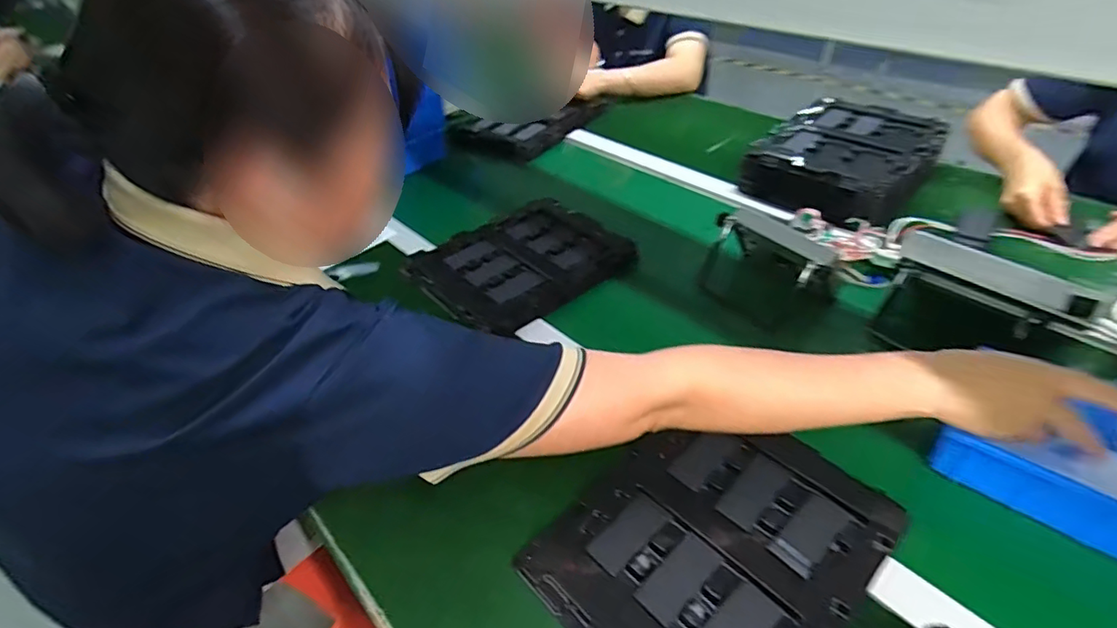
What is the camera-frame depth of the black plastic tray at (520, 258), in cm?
81.5
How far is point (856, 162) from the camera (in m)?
0.858
